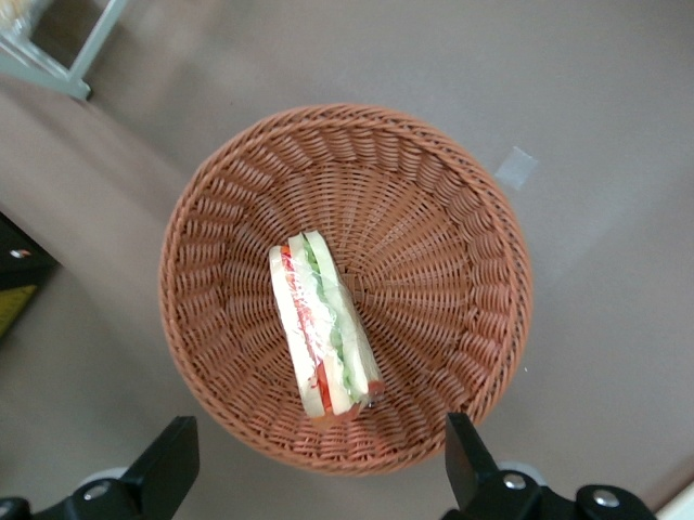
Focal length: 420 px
[request] need to line up on the basket at pixel (x=217, y=217), how much each way
[reply] left: 98mm, then up: 61mm
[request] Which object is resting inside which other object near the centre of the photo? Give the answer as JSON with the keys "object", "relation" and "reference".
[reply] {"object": "sandwich", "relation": "in", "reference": "basket"}
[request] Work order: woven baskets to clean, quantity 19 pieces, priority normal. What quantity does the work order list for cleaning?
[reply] 19 pieces
[request] How far does the sandwich at pixel (x=321, y=324) sit from the gripper fingertips?
[reply] 132mm
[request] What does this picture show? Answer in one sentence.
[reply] A wrapped sandwich lies in a round brown wicker basket on a grey floor, with two black gripper fingers at the bottom edge of the view.
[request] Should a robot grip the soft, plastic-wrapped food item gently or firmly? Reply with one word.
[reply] Gently
